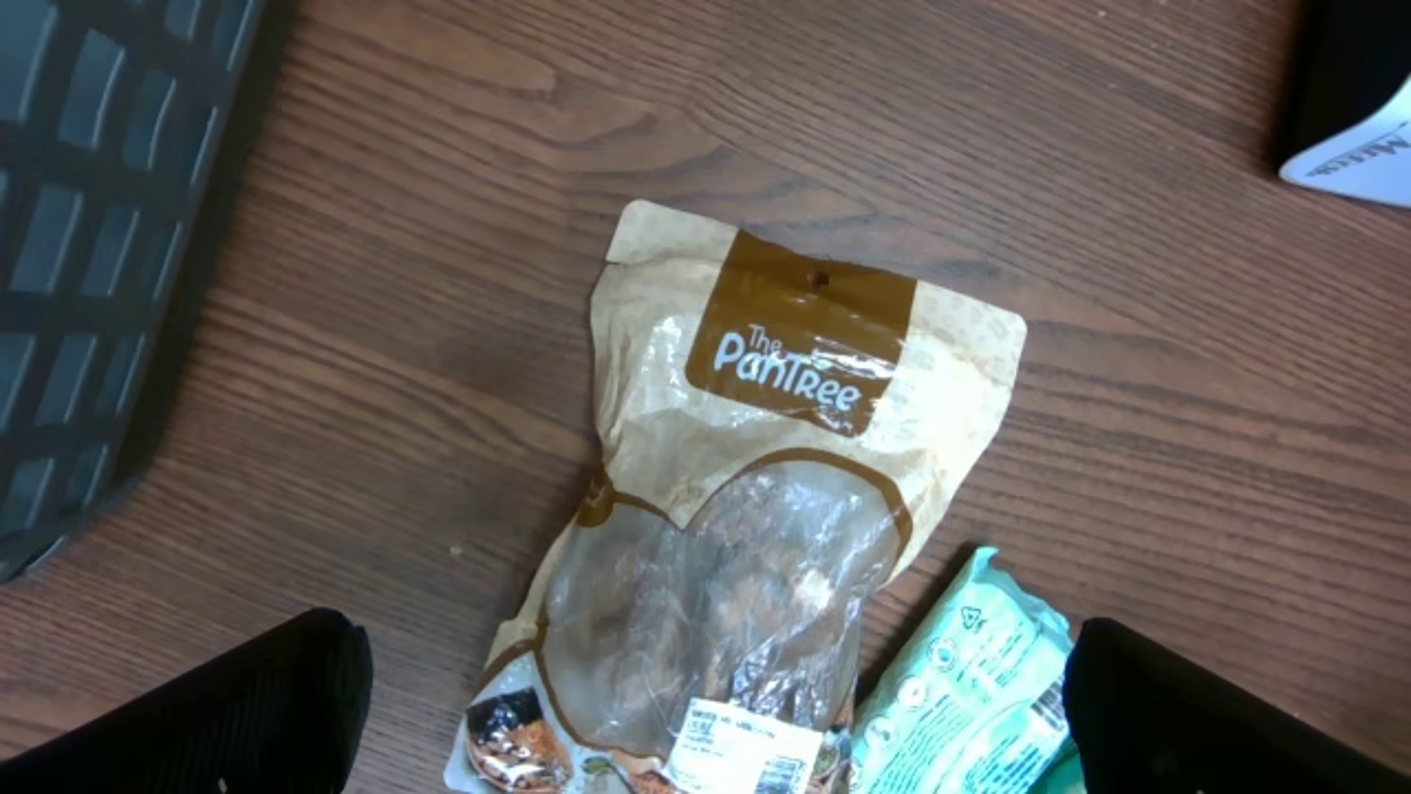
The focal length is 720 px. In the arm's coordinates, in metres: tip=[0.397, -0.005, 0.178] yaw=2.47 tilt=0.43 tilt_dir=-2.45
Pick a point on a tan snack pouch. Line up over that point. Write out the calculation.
Tan snack pouch: pixel (805, 376)
Going straight down, the gripper lands at: (663, 482)
Error right in the picture ≈ 0.049 m
Error up in the picture ≈ 0.036 m
Picture right, in the arm's axes = (cos(yaw), sin(yaw)) = (cos(2.47), sin(2.47)) = (-0.783, 0.622)
Picture up, in the arm's axes = (-sin(yaw), cos(yaw)) = (-0.622, -0.783)
Move = error right * picture right + error up * picture up = 0.049 * (-0.783, 0.622) + 0.036 * (-0.622, -0.783) = (-0.061, 0.002) m
New position = tip + move = (0.397, -0.005) + (-0.061, 0.002) = (0.336, -0.003) m
Distance to move = sqrt((-0.061)^2 + 0.002^2) = 0.061 m
Lined up to begin with (within 0.02 m)? 0.061 >= 0.02, so no
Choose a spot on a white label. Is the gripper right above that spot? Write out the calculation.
White label: pixel (741, 753)
Going straight down, the gripper lands at: (663, 482)
Error right in the picture ≈ 0.028 m
Error up in the picture ≈ -0.095 m
Picture right, in the arm's axes = (cos(yaw), sin(yaw)) = (cos(2.47), sin(2.47)) = (-0.783, 0.622)
Picture up, in the arm's axes = (-sin(yaw), cos(yaw)) = (-0.622, -0.783)
Move = error right * picture right + error up * picture up = 0.028 * (-0.783, 0.622) + (-0.095) * (-0.622, -0.783) = (0.037, 0.092) m
New position = tip + move = (0.397, -0.005) + (0.037, 0.092) = (0.434, 0.087) m
Distance to move = sqrt(0.037^2 + 0.092^2) = 0.099 m
Lined up (within 0.02 m)? 0.099 >= 0.02, so no
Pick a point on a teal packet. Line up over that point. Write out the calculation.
Teal packet: pixel (962, 724)
Going straight down, the gripper lands at: (663, 482)
Error right in the picture ≈ 0.114 m
Error up in the picture ≈ -0.094 m
Picture right, in the arm's axes = (cos(yaw), sin(yaw)) = (cos(2.47), sin(2.47)) = (-0.783, 0.622)
Picture up, in the arm's axes = (-sin(yaw), cos(yaw)) = (-0.622, -0.783)
Move = error right * picture right + error up * picture up = 0.114 * (-0.783, 0.622) + (-0.094) * (-0.622, -0.783) = (-0.031, 0.145) m
New position = tip + move = (0.397, -0.005) + (-0.031, 0.145) = (0.366, 0.140) m
Distance to move = sqrt((-0.031)^2 + 0.145^2) = 0.148 m
Lined up to begin with (within 0.02 m)? 0.148 >= 0.02, so no
